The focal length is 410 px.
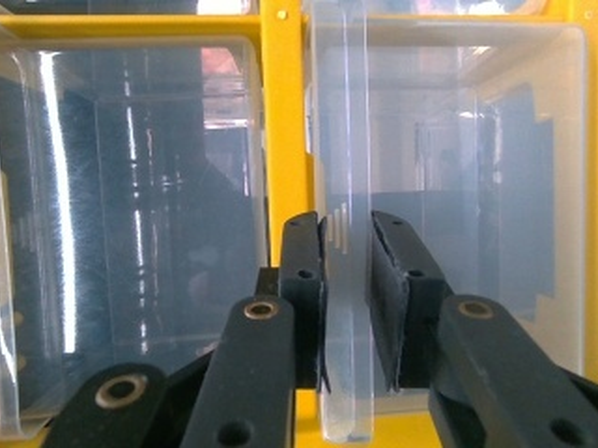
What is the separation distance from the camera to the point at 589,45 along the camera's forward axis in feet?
0.41

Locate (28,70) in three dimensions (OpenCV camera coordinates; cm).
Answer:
(-8.5, -4.9, 12.7)

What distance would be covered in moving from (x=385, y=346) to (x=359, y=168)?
0.128ft

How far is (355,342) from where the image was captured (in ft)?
0.30

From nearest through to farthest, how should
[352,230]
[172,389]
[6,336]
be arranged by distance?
[172,389]
[352,230]
[6,336]

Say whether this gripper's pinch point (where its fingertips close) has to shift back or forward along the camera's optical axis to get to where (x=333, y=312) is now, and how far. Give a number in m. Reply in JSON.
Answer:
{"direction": "back", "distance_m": 0.021}

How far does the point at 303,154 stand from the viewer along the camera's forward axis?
0.12 m

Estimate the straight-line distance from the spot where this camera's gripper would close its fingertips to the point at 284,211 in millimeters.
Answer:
19

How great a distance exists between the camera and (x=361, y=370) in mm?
92

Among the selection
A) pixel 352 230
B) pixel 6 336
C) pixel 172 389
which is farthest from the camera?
pixel 6 336

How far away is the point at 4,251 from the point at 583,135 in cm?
17.6

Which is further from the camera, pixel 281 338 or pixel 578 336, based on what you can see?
pixel 578 336

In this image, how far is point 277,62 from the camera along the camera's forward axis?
11.9 cm

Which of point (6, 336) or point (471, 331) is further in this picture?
point (6, 336)

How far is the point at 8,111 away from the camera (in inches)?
4.93

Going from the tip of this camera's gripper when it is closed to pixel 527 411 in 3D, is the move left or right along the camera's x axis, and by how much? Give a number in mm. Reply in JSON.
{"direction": "right", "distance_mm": 18}

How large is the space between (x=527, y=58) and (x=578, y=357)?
0.300 feet

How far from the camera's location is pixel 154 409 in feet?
0.18

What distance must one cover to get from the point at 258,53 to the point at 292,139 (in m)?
0.03

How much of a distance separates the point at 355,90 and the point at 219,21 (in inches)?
2.15

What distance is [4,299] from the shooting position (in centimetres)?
11.5

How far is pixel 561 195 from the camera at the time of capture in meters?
0.13

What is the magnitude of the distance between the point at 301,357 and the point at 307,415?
3.2 centimetres

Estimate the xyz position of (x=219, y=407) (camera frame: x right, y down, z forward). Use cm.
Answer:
(-1.0, 2.4, 5.2)

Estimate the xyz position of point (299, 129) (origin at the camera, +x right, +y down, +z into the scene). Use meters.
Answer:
(0.000, -0.028, 0.120)

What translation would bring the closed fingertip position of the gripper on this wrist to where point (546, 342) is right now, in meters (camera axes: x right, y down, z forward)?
(0.068, 0.030, 0.013)

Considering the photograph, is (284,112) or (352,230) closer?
(352,230)
